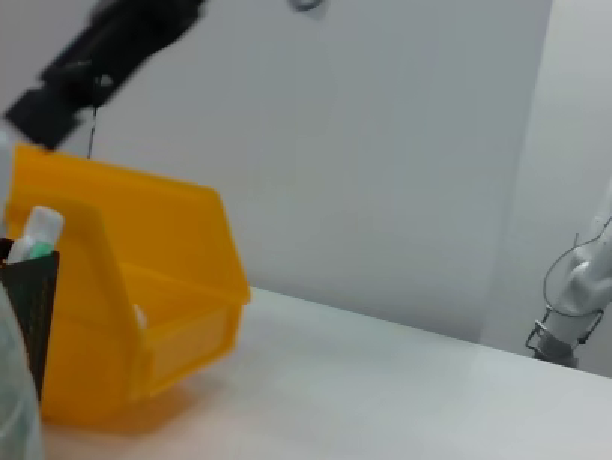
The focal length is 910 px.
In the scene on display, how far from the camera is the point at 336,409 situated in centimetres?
58.0

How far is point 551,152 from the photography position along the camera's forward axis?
2.513m

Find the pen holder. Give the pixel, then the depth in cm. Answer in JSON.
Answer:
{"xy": [29, 298], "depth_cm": 35.9}

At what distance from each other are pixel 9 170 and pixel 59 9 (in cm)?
65.6

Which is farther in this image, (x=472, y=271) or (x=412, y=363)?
(x=472, y=271)

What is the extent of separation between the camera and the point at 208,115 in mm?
862

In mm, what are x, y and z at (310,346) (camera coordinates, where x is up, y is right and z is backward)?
(-89, 3, -701)

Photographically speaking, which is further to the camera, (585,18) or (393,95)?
(585,18)

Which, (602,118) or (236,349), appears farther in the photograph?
(602,118)

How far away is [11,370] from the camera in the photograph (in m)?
0.175

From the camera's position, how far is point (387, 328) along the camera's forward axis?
78.9 cm

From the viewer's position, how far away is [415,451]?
21.24 inches

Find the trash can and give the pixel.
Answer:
(140, 286)

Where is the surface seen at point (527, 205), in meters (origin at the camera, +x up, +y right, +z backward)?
(0.068, 0.596, -2.548)

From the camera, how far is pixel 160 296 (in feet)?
1.860

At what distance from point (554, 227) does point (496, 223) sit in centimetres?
177.9

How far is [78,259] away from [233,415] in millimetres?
151

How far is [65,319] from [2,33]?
1.135 ft

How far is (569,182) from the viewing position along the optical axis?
2511 mm
